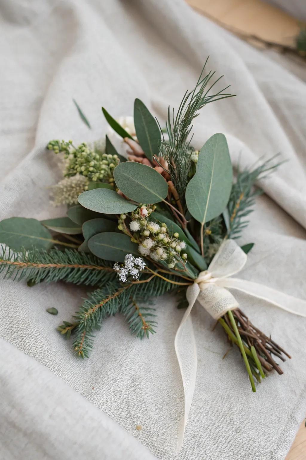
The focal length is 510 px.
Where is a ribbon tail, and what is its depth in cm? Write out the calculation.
Position in the image: (186, 360)
Edges: (177, 452), (191, 285)
Apparent size = sqrt((191 - 177)^2 + (452 - 285)^2) = 168 px
Physical size ≈ 12.2 cm
Depth = focal length * physical size / apparent size = 510 * 12.2 / 168 = 37.0 cm
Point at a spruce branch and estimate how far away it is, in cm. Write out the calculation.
Position in the image: (245, 196)
Edges: (227, 236), (275, 155)
Apparent size = sqrt((275 - 227)^2 + (236 - 155)^2) = 94 px
Physical size ≈ 8.0 cm
Depth = focal length * physical size / apparent size = 510 * 8.0 / 94 = 43.4 cm
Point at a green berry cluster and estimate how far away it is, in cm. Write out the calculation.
Position in the image: (85, 161)
Edges: (47, 145), (112, 172)
Apparent size = sqrt((112 - 47)^2 + (172 - 145)^2) = 70 px
Physical size ≈ 5.1 cm
Depth = focal length * physical size / apparent size = 510 * 5.1 / 70 = 37.2 cm
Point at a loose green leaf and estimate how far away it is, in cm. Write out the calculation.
Position in the image: (210, 181)
Edges: (201, 223), (220, 134)
Apparent size = sqrt((220 - 201)^2 + (223 - 134)^2) = 91 px
Physical size ≈ 6.5 cm
Depth = focal length * physical size / apparent size = 510 * 6.5 / 91 = 36.4 cm
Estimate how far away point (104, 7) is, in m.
0.518
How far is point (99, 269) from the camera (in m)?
0.377
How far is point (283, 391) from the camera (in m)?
0.363
